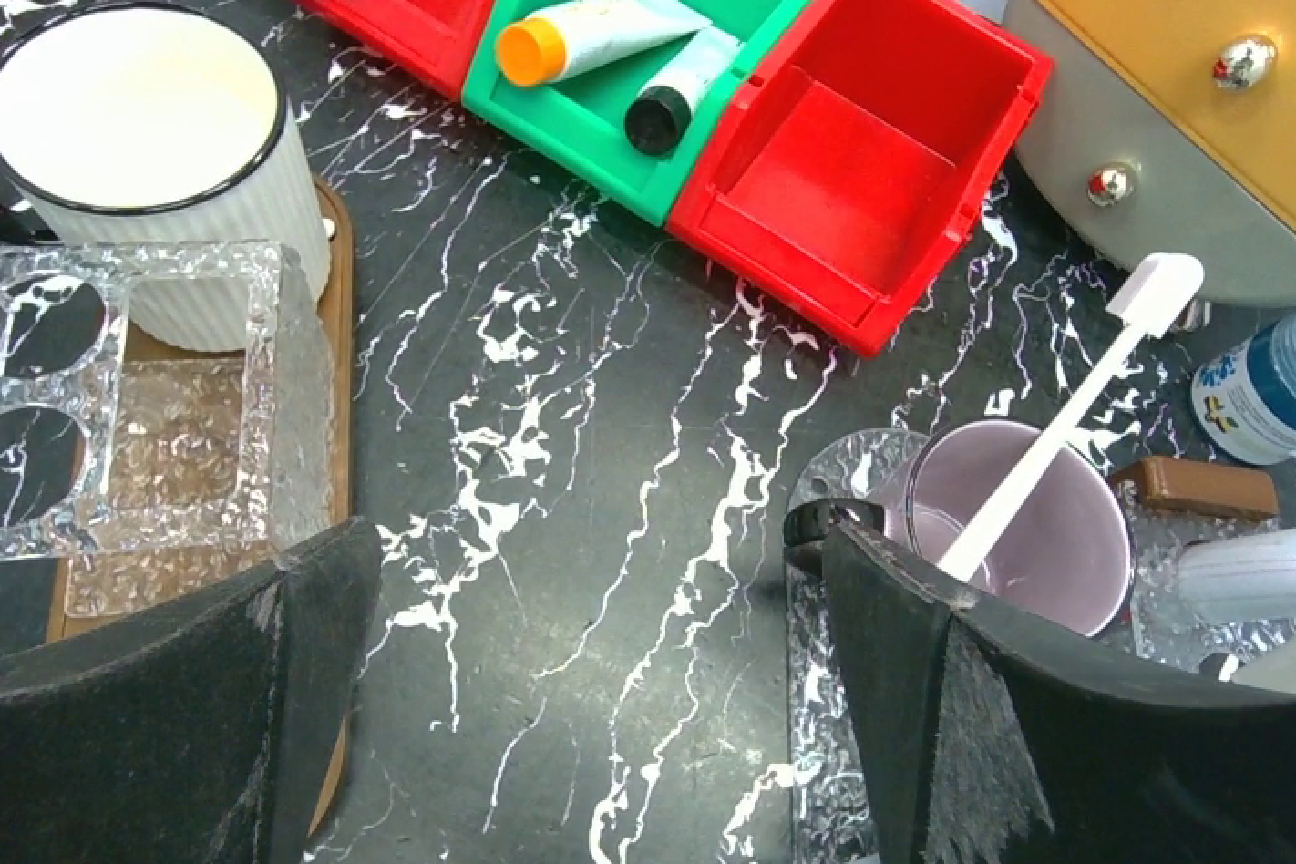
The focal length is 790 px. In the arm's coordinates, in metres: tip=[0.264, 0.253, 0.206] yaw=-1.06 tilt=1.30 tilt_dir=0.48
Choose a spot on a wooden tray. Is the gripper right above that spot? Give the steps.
Wooden tray: at (146, 350)
Spot straight below the gripper: (554, 683)
Error right in the image: about -0.170 m
Error up in the image: about 0.122 m
Image right, in the arm's axes = (cos(yaw), sin(yaw)) = (cos(-1.06), sin(-1.06)) = (0.489, -0.872)
Image up, in the arm's axes = (-sin(yaw), cos(yaw)) = (0.872, 0.489)
Move = error right * image right + error up * image up = -0.170 * (0.489, -0.872) + 0.122 * (0.872, 0.489) = (0.023, 0.208) m
Goal = tip + move = (0.264, 0.253) + (0.023, 0.208) = (0.287, 0.461) m
Distance to move = sqrt(0.023^2 + 0.208^2) = 0.209 m
Lined up (within 0.02 m)? 0.209 >= 0.02, so no
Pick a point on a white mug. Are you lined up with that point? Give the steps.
White mug: at (130, 123)
Spot straight below the gripper: (554, 683)
Error right in the image: about -0.146 m
Error up in the image: about 0.151 m
Image right, in the arm's axes = (cos(yaw), sin(yaw)) = (cos(-1.06), sin(-1.06)) = (0.489, -0.872)
Image up, in the arm's axes = (-sin(yaw), cos(yaw)) = (0.872, 0.489)
Move = error right * image right + error up * image up = -0.146 * (0.489, -0.872) + 0.151 * (0.872, 0.489) = (0.060, 0.201) m
Goal = tip + move = (0.264, 0.253) + (0.060, 0.201) = (0.324, 0.454) m
Distance to move = sqrt(0.060^2 + 0.201^2) = 0.210 m
Lined up (within 0.02 m)? 0.210 >= 0.02, so no
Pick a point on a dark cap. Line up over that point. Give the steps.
Dark cap: at (662, 110)
Spot straight below the gripper: (554, 683)
Error right in the image: about 0.036 m
Error up in the image: about 0.240 m
Image right, in the arm's axes = (cos(yaw), sin(yaw)) = (cos(-1.06), sin(-1.06)) = (0.489, -0.872)
Image up, in the arm's axes = (-sin(yaw), cos(yaw)) = (0.872, 0.489)
Move = error right * image right + error up * image up = 0.036 * (0.489, -0.872) + 0.240 * (0.872, 0.489) = (0.227, 0.086) m
Goal = tip + move = (0.264, 0.253) + (0.227, 0.086) = (0.491, 0.339) m
Distance to move = sqrt(0.227^2 + 0.086^2) = 0.243 m
Lined up before moving (within 0.02 m)? 0.243 >= 0.02, so no
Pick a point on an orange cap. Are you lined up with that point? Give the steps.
Orange cap: at (533, 50)
Spot straight below the gripper: (554, 683)
Error right in the image: about -0.024 m
Error up in the image: about 0.267 m
Image right, in the arm's axes = (cos(yaw), sin(yaw)) = (cos(-1.06), sin(-1.06)) = (0.489, -0.872)
Image up, in the arm's axes = (-sin(yaw), cos(yaw)) = (0.872, 0.489)
Move = error right * image right + error up * image up = -0.024 * (0.489, -0.872) + 0.267 * (0.872, 0.489) = (0.221, 0.151) m
Goal = tip + move = (0.264, 0.253) + (0.221, 0.151) = (0.485, 0.404) m
Distance to move = sqrt(0.221^2 + 0.151^2) = 0.268 m
Lined up (within 0.02 m)? 0.268 >= 0.02, so no
